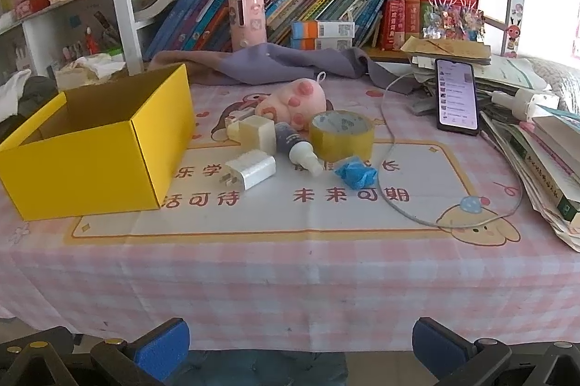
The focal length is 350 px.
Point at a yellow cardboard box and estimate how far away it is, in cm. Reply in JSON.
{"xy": [100, 148], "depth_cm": 31.4}
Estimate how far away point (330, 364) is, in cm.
92.3
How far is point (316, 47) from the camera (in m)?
0.720
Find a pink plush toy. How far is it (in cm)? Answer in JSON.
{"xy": [299, 100], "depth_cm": 46.8}
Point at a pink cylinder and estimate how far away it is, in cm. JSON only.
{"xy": [245, 6], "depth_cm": 62.6}
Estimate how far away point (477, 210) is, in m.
0.366
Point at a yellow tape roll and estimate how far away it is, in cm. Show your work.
Position in the image: (345, 136)
Opposite edges: (309, 138), (374, 133)
Span in the image = sqrt((374 - 309)^2 + (138 - 133)^2) = 65 px
Physical span ≈ 8.4 cm
Distance = focal length * physical span / span in the image = 350 * 8.4 / 65 = 45.2 cm
